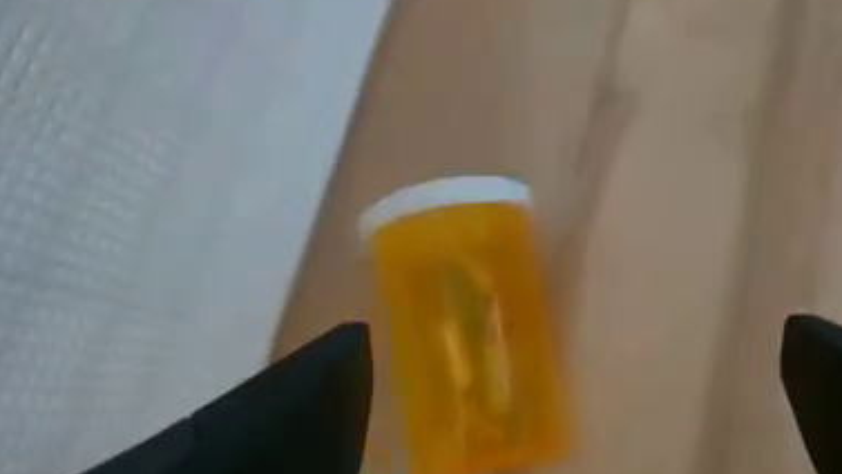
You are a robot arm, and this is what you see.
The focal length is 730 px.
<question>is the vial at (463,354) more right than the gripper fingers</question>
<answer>no</answer>
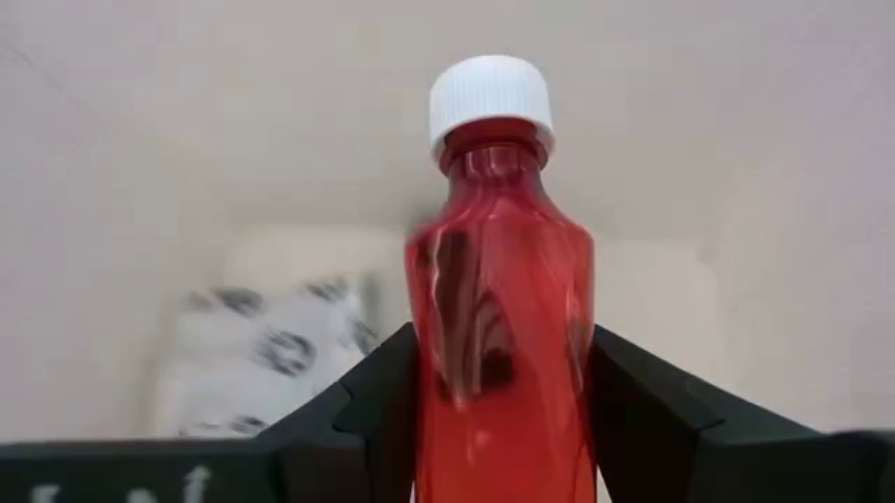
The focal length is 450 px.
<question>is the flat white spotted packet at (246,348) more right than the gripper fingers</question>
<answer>no</answer>
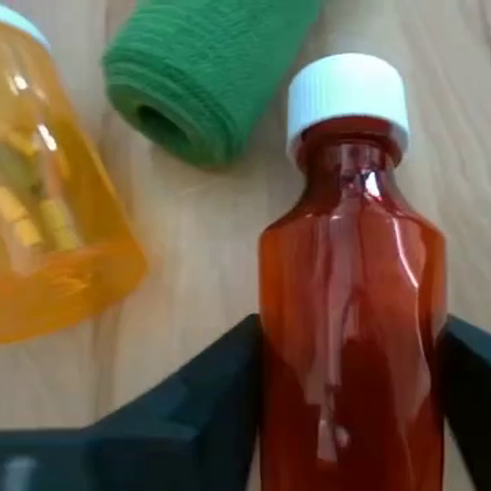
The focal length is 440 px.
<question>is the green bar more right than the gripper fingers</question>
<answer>no</answer>
